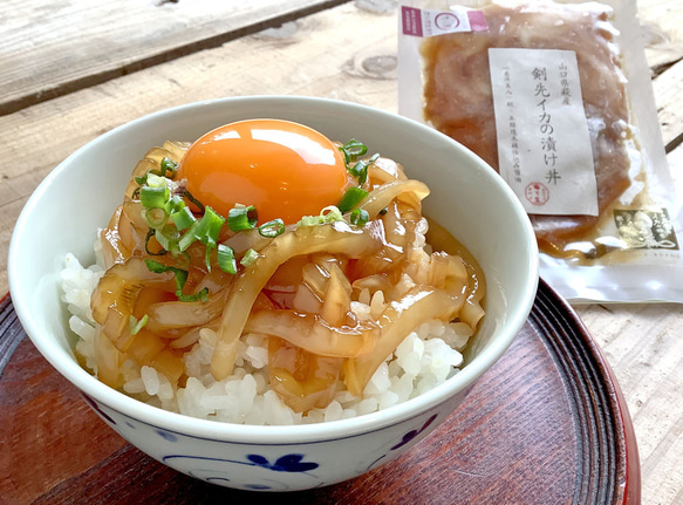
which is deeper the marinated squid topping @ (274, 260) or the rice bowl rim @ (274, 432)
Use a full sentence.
Of the marinated squid topping @ (274, 260) and the rice bowl rim @ (274, 432), the one with the larger depth is the marinated squid topping.
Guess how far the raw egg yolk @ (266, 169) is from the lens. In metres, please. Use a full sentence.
From the look of it, the raw egg yolk @ (266, 169) is 0.264 m from the camera.
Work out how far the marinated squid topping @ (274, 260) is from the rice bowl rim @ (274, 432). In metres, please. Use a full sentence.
The Euclidean distance from the marinated squid topping @ (274, 260) to the rice bowl rim @ (274, 432) measures 0.049 m.
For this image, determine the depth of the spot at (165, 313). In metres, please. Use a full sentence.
Seen from the camera, the spot at (165, 313) lies at a depth of 0.252 m.
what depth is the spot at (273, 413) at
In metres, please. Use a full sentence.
The depth of the spot at (273, 413) is 0.247 m.
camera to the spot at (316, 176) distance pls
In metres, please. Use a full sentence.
The distance from the camera to the spot at (316, 176) is 0.267 m.
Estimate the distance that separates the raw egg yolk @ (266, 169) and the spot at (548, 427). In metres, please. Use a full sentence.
A string stretched from the raw egg yolk @ (266, 169) to the spot at (548, 427) would measure 0.106 m.
